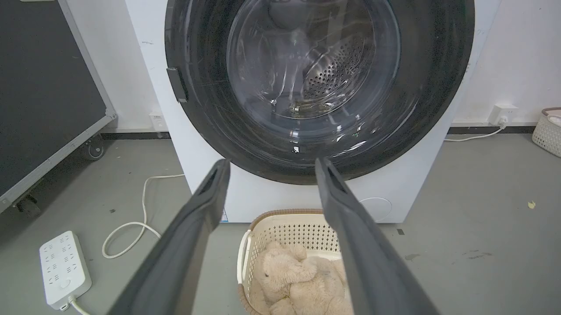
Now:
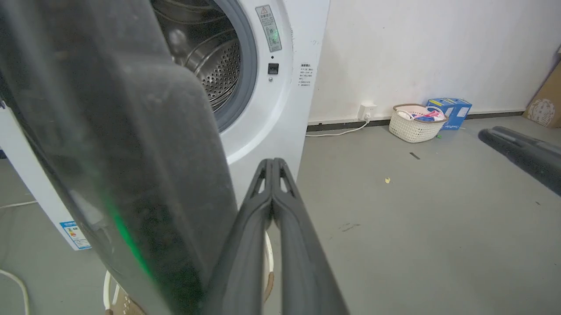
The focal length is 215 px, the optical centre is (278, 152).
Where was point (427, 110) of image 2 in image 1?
out of view
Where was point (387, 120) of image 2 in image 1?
[530, 127]
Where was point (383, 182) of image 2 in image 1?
[525, 207]
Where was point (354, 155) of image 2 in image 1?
[482, 168]
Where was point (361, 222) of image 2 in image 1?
[494, 252]
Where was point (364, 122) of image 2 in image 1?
[498, 128]
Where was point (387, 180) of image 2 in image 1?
[531, 204]
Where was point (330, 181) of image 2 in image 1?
[451, 195]
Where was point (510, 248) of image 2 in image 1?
out of view
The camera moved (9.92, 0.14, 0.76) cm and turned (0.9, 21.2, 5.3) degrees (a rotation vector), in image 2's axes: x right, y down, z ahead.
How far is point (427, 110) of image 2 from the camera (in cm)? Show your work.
In image 1: out of view, so can't triangulate
Depth ≈ 128.8 cm
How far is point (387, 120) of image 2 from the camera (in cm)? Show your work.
In image 1: (530, 127)
Lens distortion: too large to triangulate
Depth ≈ 138.6 cm
